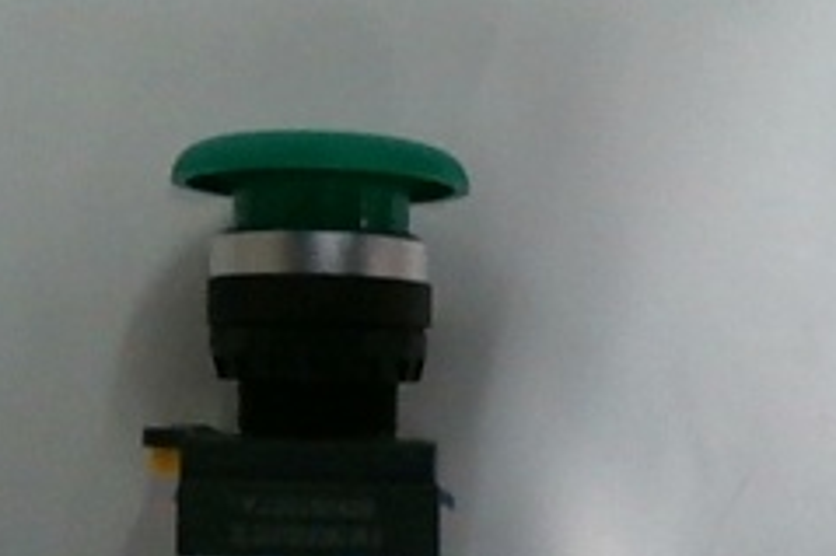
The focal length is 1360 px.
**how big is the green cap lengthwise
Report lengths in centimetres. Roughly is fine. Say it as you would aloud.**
four centimetres

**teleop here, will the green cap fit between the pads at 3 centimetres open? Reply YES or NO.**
YES

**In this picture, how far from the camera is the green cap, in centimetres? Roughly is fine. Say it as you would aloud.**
seventeen centimetres

